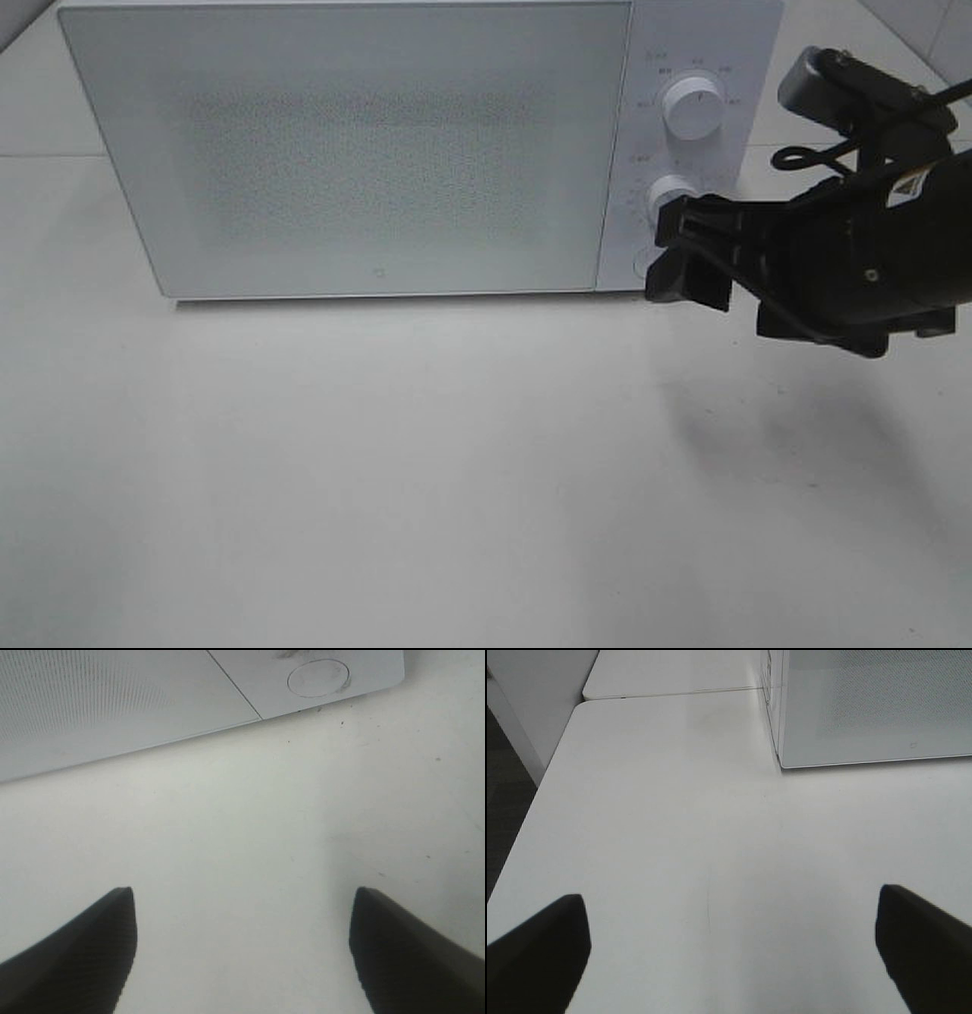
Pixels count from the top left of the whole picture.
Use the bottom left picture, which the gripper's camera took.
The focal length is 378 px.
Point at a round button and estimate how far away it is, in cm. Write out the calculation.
Location: (318, 678)
Opposite edges: (287, 683), (347, 673)
Span in pixels = sqrt((347 - 287)**2 + (683 - 673)**2) = 61 px
Actual span ~ 3.6 cm
Depth = focal length * actual span / span in pixels = 378 * 3.6 / 61 = 22.3 cm
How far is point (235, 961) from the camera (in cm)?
25.7
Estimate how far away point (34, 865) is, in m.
0.35
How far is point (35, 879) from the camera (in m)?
0.34
